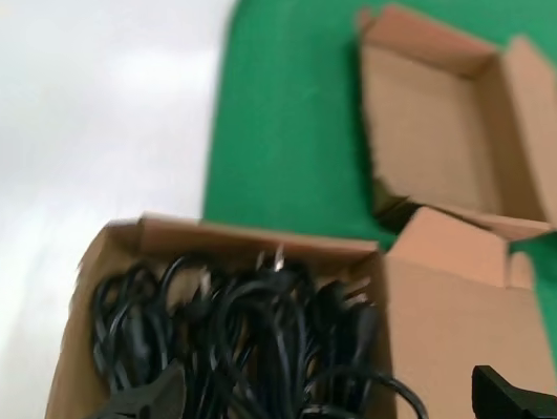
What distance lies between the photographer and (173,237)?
28.5 centimetres

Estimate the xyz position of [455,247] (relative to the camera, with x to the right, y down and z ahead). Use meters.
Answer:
(0.159, 0.034, 0.362)

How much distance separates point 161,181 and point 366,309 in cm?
19.4

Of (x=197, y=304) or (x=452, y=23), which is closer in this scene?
(x=197, y=304)

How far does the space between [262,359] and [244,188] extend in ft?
0.500

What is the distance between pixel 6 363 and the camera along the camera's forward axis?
264 millimetres

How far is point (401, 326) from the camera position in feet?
1.002

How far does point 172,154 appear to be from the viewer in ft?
1.175

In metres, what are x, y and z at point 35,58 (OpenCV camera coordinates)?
(-0.205, -0.127, 0.350)

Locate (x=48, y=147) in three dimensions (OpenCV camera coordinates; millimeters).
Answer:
(-179, -48, 325)

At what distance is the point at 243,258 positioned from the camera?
31.9 cm

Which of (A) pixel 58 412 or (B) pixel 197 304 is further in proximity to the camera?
(B) pixel 197 304

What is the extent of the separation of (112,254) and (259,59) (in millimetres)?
248

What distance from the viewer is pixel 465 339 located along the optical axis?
34.2 cm

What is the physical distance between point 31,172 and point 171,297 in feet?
0.464

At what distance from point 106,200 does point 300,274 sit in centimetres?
16.2

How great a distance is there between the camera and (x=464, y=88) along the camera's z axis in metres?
0.535

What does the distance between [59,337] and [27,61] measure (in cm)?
22.9

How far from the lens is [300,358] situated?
25.4 centimetres

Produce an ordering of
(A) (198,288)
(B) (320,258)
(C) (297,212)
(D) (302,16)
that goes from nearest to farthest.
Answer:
1. (A) (198,288)
2. (B) (320,258)
3. (C) (297,212)
4. (D) (302,16)

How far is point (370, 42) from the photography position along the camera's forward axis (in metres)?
0.496

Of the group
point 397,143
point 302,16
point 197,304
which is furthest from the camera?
point 302,16

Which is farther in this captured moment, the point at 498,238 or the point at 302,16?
the point at 302,16
